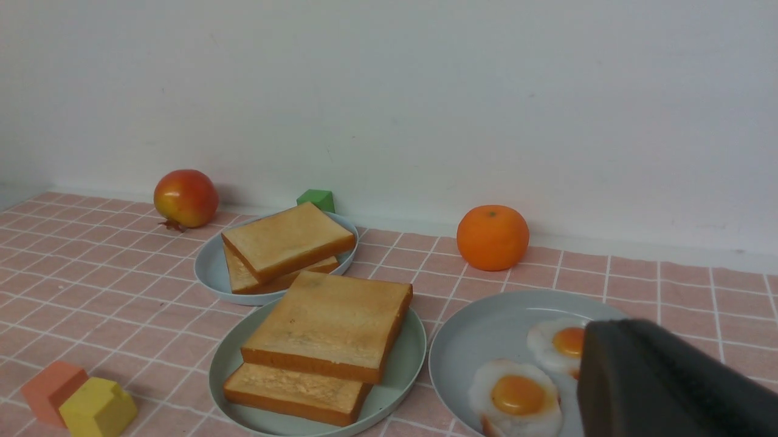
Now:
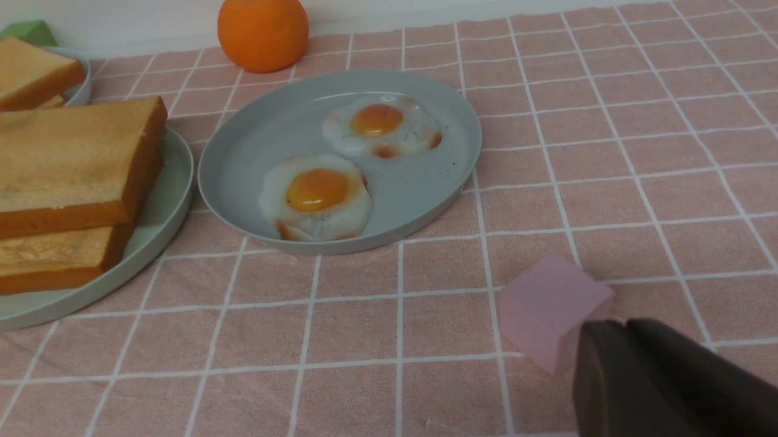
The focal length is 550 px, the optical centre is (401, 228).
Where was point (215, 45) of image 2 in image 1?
[450, 236]
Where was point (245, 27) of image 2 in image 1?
[481, 237]
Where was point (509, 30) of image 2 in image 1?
[709, 281]
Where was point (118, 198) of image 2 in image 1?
[376, 366]
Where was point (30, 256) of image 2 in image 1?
[303, 389]
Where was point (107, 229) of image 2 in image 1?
[358, 384]
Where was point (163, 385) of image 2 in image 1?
out of view
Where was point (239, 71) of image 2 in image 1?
[465, 264]
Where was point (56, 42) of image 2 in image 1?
[334, 209]
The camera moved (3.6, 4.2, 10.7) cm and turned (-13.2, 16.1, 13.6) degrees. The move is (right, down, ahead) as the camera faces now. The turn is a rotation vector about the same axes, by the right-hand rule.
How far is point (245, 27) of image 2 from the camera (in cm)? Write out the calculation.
In image 1: (481, 237)
Lens distortion: small
Without the rotation = (481, 237) rotated by (13.2, -16.1, -13.6) degrees = (311, 108)
Shift in y = 108 - 27 = 81 px
Pixels from centre = 108 - 228 = -120 px
Depth = (focal length * move down - pixels from centre * move ahead) / shift = (550 * 4.2 - (-120) * 10.7) / 81 = (2310 - (-1284)) / 81 = 3594 / 81 = 44.4 cm
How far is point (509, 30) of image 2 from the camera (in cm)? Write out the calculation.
In image 1: (709, 281)
Lens distortion: small
Without the rotation = (709, 281) rotated by (13.2, -16.1, -13.6) degrees = (523, 105)
Shift in y = 105 - 30 = 75 px
Pixels from centre = 105 - 228 = -123 px
Depth = (focal length * move down - pixels from centre * move ahead) / shift = (550 * 4.2 - (-123) * 10.7) / 75 = (2310 - (-1316.1)) / 75 = 3626.1 / 75 = 48.3 cm
